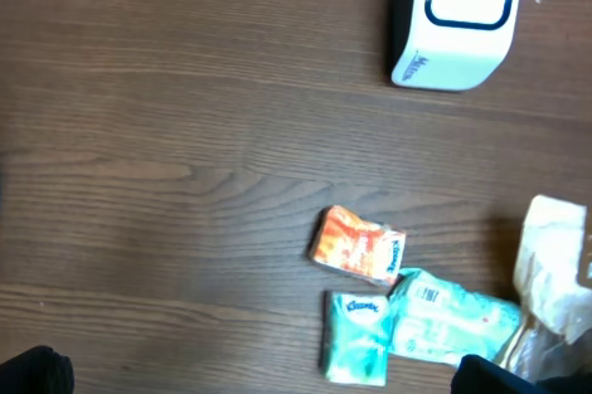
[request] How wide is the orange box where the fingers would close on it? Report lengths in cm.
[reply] ~5 cm
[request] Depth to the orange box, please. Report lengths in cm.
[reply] ~35 cm
